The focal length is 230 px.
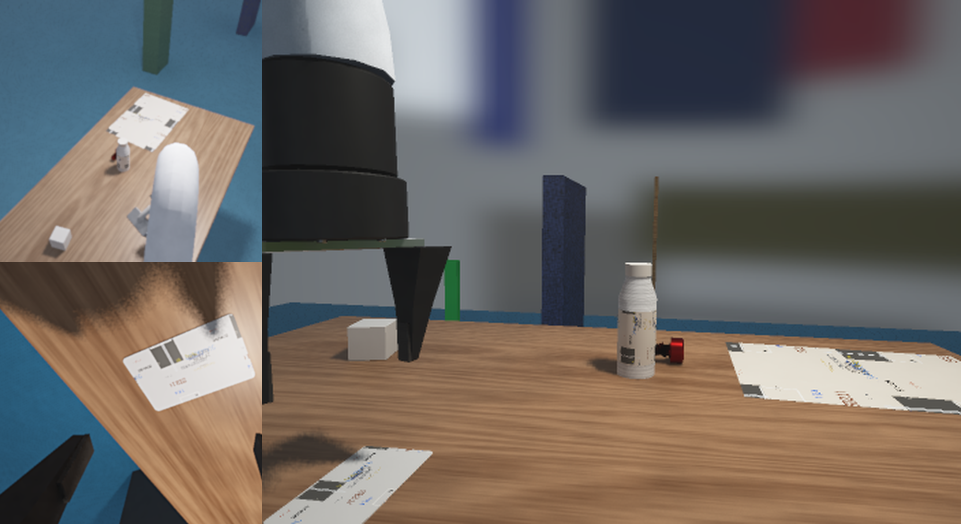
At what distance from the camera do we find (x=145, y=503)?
4.781 feet

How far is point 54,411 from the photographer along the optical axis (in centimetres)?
153.8

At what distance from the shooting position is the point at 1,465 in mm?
1947

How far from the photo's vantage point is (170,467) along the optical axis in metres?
0.238

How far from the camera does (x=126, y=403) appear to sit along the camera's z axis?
200 mm

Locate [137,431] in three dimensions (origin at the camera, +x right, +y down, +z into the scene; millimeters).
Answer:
(8, 33, 217)

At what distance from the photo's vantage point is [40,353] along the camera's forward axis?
18.9cm

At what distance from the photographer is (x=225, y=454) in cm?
21.2

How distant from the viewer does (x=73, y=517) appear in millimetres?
2237

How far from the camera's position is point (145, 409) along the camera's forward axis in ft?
0.656

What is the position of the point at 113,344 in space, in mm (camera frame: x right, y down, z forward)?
(-10, -35, 170)
